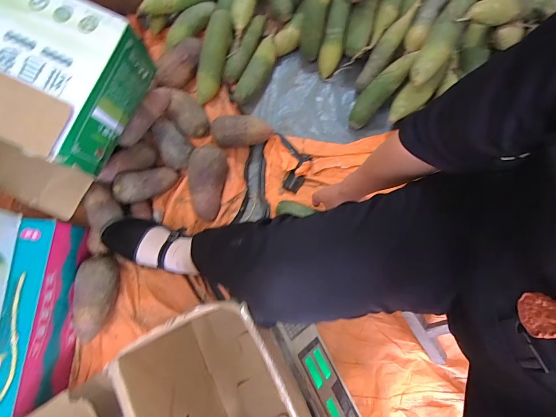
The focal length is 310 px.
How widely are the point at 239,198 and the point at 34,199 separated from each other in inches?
15.60

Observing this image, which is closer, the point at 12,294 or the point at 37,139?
the point at 37,139

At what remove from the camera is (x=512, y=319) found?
1.003 feet

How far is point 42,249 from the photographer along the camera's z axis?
0.57m

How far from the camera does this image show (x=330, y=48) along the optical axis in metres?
0.76

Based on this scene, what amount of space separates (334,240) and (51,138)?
0.47 m

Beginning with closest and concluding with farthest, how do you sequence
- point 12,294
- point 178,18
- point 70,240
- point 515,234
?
point 515,234 < point 12,294 < point 70,240 < point 178,18

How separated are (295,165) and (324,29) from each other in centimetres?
35.3

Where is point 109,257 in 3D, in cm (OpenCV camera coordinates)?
(-35.5, 10.4, 65.0)

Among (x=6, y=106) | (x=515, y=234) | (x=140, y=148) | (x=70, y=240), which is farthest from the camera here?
(x=140, y=148)

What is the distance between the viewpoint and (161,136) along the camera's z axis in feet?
2.39

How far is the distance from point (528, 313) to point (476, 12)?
65.2 cm

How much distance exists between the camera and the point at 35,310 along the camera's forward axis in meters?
0.55

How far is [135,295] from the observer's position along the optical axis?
0.69 meters

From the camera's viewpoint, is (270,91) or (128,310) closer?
(128,310)

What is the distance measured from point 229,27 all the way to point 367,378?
853 mm

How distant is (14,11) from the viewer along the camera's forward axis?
499 millimetres

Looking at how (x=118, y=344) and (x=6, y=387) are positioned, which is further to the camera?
(x=118, y=344)

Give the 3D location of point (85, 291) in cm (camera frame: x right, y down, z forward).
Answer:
(-38.5, 16.7, 61.8)

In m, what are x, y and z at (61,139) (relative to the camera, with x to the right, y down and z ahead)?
(-0.338, -0.107, 0.482)

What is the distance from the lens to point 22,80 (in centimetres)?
48.4

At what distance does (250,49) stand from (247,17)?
69 millimetres

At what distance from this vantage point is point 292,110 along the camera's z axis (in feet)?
2.58
